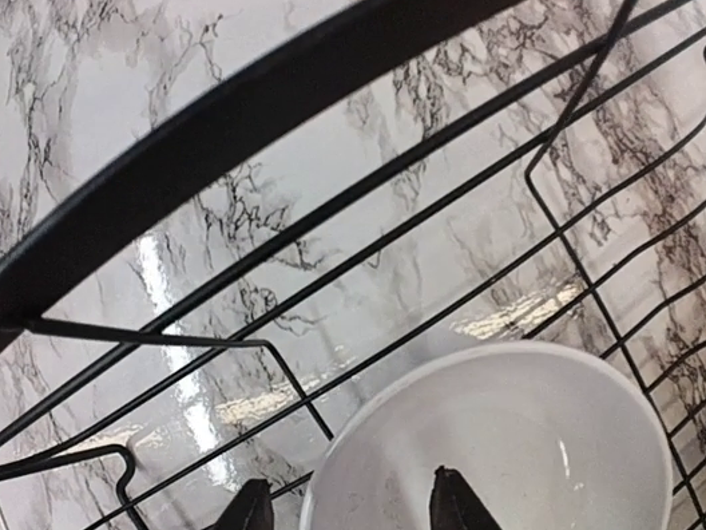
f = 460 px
Depth-wise, how much farther is the surface at (675,258) than the surface at (646,469)? Tell me briefly.
Answer:
Roughly 72 mm farther from the camera.
Guess how far the surface at (265,7) is from the lens. Tell me briefly.
Answer:
Approximately 216 mm.
what is distance of the surface at (273,242) to the camera
Answer in a sentence.
Answer:
I'd say 199 mm.
